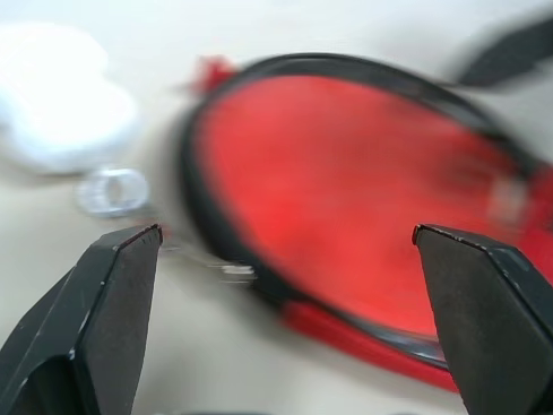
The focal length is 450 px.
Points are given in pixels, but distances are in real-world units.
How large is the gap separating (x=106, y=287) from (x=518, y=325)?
2.47 inches

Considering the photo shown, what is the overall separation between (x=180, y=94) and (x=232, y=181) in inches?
3.49

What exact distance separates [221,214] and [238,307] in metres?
0.035

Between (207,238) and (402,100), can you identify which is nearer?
(207,238)

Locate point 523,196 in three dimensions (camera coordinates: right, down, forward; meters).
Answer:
(0.120, -0.006, 0.223)

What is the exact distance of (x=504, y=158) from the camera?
0.243 m

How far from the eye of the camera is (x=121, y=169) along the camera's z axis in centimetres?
19.5

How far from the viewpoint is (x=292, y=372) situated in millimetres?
150

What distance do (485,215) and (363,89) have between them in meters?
0.097

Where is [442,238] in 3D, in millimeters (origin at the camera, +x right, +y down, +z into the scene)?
(35, 6, 95)

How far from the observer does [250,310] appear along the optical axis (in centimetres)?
16.3

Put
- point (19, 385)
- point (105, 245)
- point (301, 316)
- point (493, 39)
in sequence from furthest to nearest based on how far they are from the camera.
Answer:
1. point (493, 39)
2. point (301, 316)
3. point (105, 245)
4. point (19, 385)

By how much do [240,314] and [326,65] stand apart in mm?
160

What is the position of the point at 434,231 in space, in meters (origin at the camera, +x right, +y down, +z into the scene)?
(0.034, 0.005, 0.099)

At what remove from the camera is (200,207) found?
169 millimetres

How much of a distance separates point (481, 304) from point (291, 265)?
0.270 ft

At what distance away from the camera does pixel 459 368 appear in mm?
83

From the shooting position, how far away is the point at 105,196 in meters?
0.183

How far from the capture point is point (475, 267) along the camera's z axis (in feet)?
0.265

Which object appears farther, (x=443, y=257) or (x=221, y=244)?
(x=221, y=244)

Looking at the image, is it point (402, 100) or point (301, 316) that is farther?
point (402, 100)

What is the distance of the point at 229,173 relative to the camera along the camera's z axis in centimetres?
18.0

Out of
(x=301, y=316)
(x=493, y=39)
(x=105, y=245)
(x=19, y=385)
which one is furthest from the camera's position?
(x=493, y=39)
